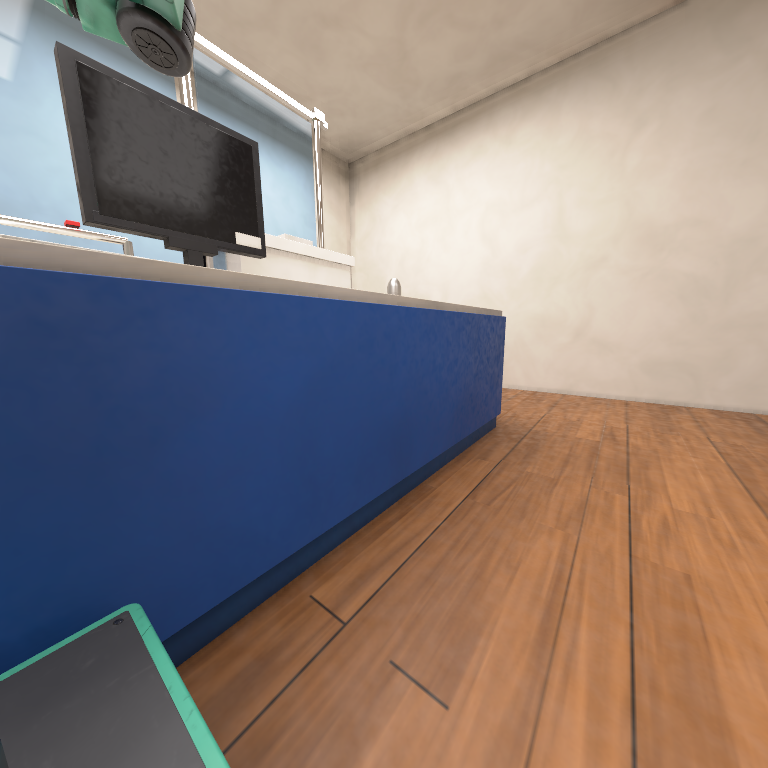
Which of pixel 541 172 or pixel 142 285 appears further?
pixel 541 172

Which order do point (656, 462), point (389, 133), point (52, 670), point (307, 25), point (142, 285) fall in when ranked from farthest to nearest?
point (389, 133), point (307, 25), point (656, 462), point (142, 285), point (52, 670)

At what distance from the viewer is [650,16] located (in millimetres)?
2232

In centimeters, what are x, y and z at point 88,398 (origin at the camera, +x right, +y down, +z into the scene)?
(-42.0, 2.1, 43.1)

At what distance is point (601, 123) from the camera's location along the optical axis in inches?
97.96

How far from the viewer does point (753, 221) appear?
2.08 metres

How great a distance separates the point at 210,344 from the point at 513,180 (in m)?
3.43

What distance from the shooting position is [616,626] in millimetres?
638

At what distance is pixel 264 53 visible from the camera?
2.49 metres

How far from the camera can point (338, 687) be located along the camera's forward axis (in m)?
0.54

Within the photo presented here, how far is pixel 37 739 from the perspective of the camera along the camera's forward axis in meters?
0.29

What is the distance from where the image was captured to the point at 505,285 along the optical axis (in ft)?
10.23

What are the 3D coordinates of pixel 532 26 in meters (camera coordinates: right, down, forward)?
(1.124, -2.706, 2.296)

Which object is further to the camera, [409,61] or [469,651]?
[409,61]

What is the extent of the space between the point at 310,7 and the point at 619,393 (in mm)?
3809

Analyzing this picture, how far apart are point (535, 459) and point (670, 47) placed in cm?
319.6

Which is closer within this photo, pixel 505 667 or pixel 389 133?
pixel 505 667

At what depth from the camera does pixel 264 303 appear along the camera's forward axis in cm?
62.5

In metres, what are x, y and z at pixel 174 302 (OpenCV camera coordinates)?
(-0.346, -0.135, 0.501)

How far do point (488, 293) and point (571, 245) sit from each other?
2.672 feet

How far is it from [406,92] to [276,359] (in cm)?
358.7

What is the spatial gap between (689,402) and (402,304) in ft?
8.97

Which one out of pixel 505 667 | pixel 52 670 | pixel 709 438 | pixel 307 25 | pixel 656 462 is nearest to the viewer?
pixel 52 670
